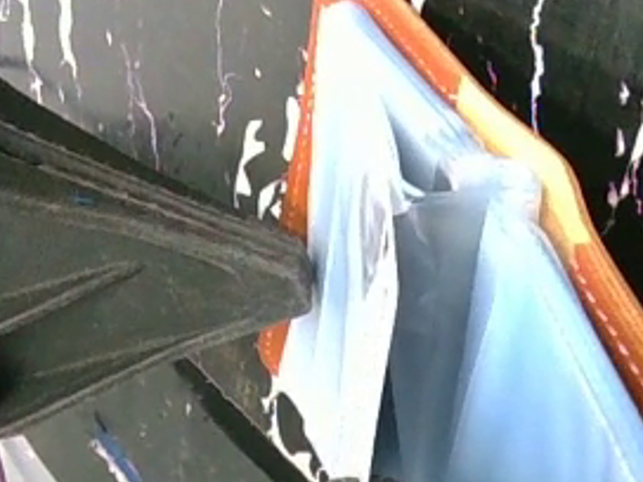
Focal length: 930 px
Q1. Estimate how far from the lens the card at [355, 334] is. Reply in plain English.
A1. From the viewpoint of this photo, the card at [355, 334] is 16.0 cm away.

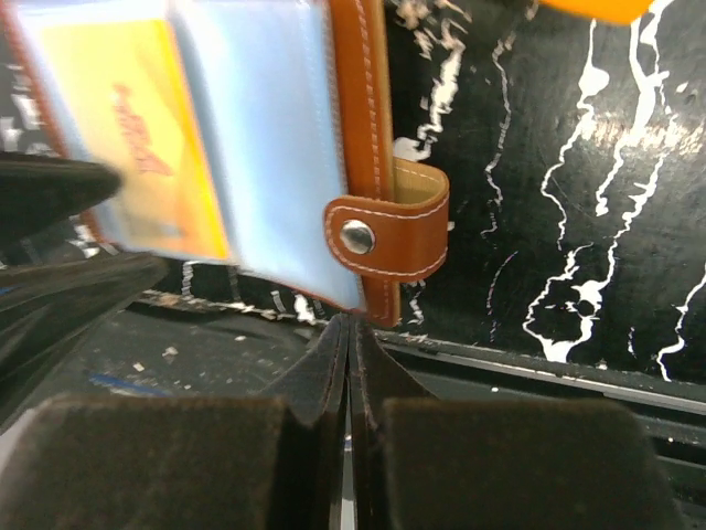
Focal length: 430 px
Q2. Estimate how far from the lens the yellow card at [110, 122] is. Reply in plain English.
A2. From the viewpoint of this photo, the yellow card at [110, 122] is 15.5 cm away.

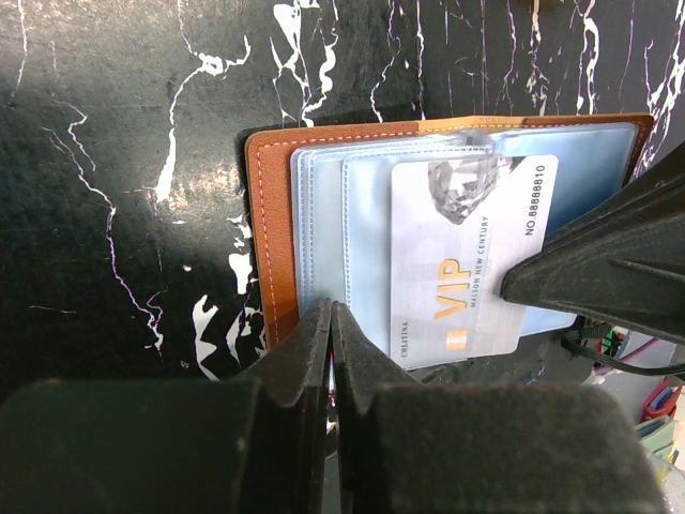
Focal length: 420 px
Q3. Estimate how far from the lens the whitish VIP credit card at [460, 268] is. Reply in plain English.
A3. From the viewpoint of this photo, the whitish VIP credit card at [460, 268] is 15.1 cm away.

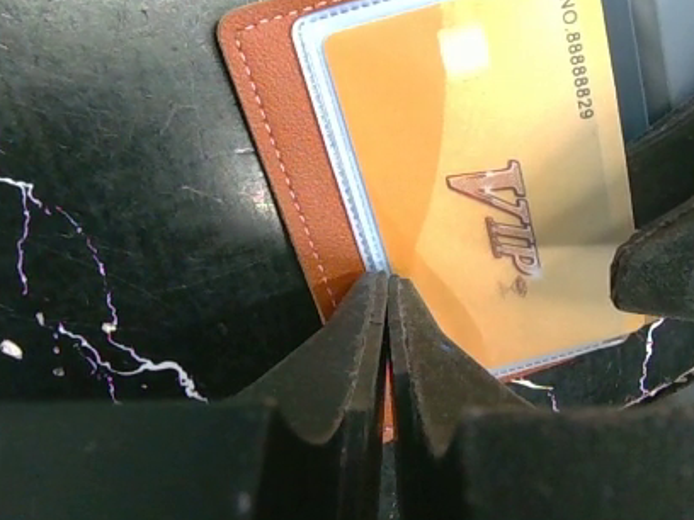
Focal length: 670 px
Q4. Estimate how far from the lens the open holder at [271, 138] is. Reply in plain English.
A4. From the viewpoint of this photo, the open holder at [271, 138] is 13.5 cm away.

